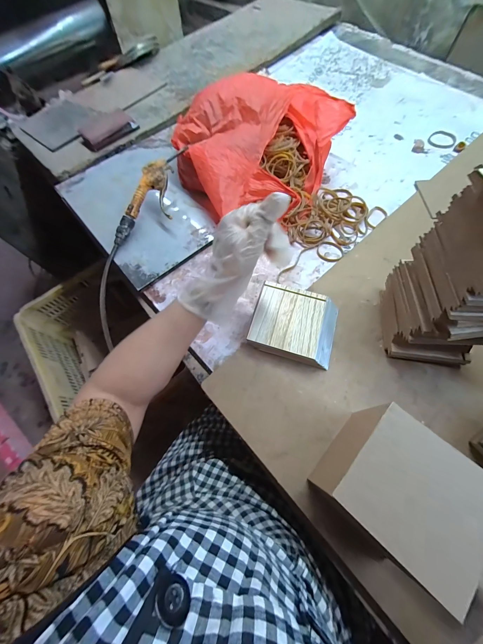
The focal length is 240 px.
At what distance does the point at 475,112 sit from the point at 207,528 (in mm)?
1012

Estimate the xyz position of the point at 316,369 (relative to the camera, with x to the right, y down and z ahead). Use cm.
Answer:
(11.5, 7.3, 36.8)

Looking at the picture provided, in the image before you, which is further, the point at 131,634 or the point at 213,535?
the point at 213,535

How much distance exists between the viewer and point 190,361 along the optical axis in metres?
0.402

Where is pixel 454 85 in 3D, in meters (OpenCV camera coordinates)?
(0.588, -0.651, 0.659)

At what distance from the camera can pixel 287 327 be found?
0.366 m

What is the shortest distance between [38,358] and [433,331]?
1.035 metres

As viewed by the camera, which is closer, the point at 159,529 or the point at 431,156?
the point at 159,529

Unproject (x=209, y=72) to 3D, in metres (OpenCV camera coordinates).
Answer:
(-0.100, -0.765, 0.732)

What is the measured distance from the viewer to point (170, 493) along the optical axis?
0.359 meters

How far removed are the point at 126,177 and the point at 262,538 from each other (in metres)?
0.735

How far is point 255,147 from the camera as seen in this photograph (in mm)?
463

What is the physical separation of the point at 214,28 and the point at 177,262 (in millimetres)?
1024

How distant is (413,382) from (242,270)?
0.997 feet

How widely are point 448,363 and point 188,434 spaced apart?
1.559ft

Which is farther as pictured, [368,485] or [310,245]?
[310,245]

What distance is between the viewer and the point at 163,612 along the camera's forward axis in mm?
149

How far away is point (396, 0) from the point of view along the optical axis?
3.906ft

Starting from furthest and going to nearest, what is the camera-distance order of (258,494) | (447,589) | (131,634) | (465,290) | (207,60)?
(207,60) > (258,494) > (465,290) > (447,589) > (131,634)

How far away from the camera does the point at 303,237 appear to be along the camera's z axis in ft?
1.531

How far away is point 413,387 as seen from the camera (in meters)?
0.351

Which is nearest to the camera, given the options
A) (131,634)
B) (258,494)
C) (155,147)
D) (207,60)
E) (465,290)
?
(131,634)

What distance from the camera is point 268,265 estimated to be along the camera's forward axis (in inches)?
17.95
